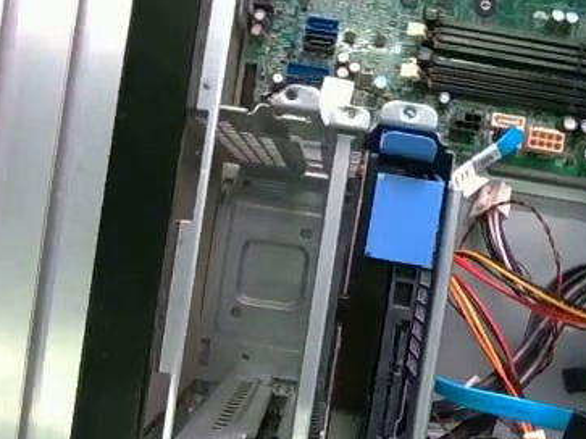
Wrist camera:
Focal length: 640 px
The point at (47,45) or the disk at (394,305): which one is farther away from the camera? The point at (47,45) is farther.
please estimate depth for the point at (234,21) That's 19.5cm.
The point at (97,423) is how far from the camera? Roughly 18.1cm from the viewpoint.
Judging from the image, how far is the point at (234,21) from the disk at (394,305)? approx 9.8cm
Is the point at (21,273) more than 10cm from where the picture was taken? yes
